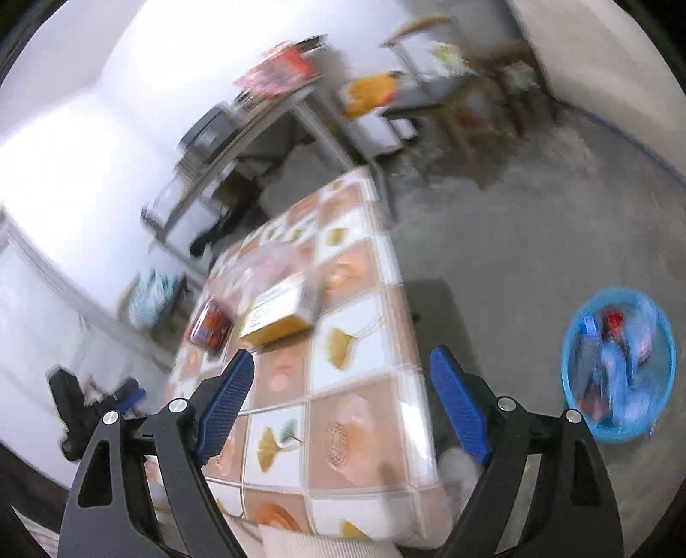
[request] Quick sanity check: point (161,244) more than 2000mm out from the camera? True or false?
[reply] false
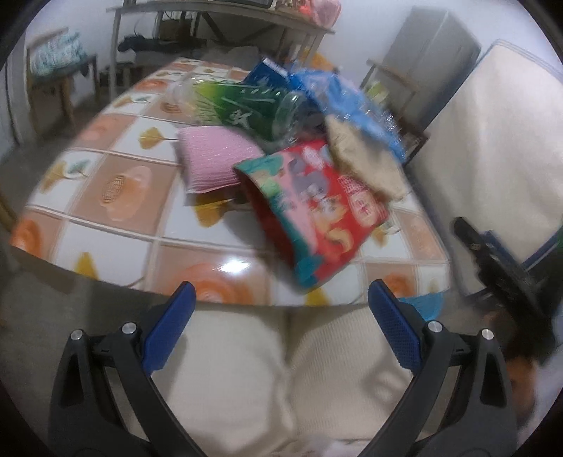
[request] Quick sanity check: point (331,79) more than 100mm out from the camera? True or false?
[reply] true
